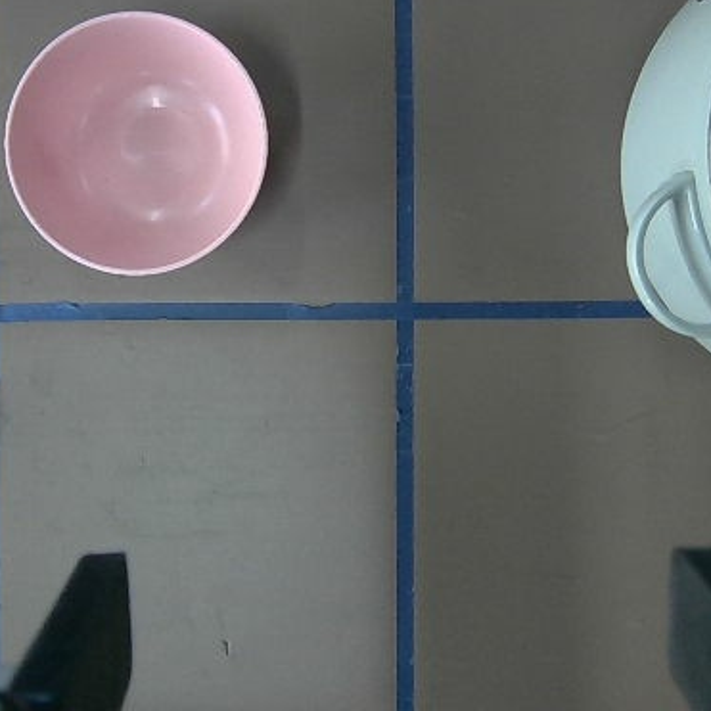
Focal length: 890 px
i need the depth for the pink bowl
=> 502 mm
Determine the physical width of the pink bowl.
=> 134 mm
